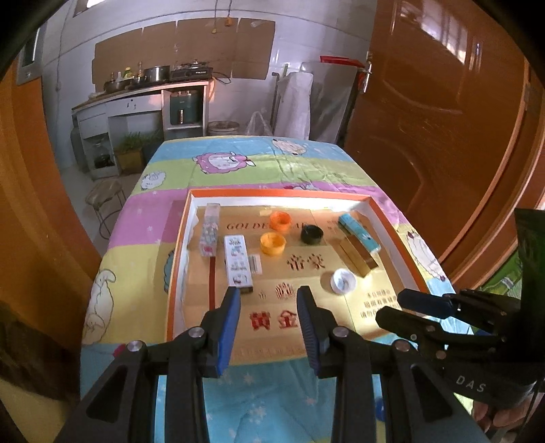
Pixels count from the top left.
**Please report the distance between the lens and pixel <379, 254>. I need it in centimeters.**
28.1

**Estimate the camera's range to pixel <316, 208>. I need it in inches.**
13.2

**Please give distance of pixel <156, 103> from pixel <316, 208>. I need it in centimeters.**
153.4

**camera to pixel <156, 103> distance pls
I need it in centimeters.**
113.3

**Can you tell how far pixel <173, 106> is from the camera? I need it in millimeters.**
1264

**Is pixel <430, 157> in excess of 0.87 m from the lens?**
No

